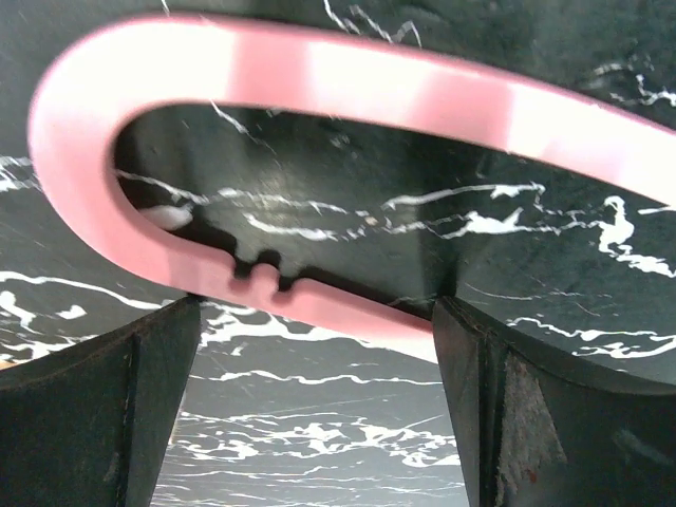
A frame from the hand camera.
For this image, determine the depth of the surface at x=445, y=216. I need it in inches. Approximately 4.8 in.
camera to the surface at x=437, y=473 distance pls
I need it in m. Approximately 0.281 m.
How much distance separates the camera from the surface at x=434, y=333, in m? Approximately 0.148 m.
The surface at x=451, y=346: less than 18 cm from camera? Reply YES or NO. YES.
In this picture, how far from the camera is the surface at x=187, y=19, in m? Approximately 0.084 m.
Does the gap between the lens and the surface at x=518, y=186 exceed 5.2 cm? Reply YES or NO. YES.
